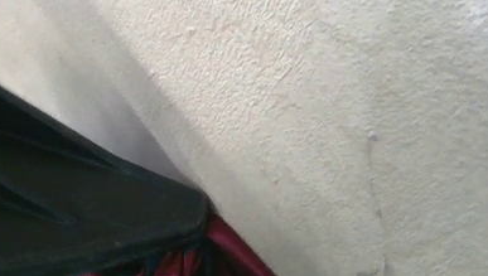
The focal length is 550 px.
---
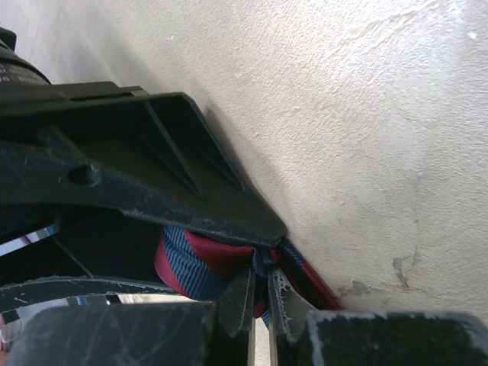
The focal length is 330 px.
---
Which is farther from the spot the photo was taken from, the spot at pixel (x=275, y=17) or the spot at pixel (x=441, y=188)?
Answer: spot at pixel (x=275, y=17)
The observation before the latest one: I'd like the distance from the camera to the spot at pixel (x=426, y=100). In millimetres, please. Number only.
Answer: 92
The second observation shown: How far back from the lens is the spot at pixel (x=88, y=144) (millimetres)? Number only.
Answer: 126
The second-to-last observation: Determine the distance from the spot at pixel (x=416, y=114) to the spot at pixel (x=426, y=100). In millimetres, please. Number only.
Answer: 3
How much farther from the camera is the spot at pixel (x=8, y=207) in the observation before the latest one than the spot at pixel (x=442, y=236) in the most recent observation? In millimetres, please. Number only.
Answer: 30
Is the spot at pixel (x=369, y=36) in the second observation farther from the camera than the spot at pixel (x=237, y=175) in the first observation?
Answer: nope
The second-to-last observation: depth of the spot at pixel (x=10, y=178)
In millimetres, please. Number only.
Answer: 134
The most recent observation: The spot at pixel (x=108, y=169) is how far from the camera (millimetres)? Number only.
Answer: 111
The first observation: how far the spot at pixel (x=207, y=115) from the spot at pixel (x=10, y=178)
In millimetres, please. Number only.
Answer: 53
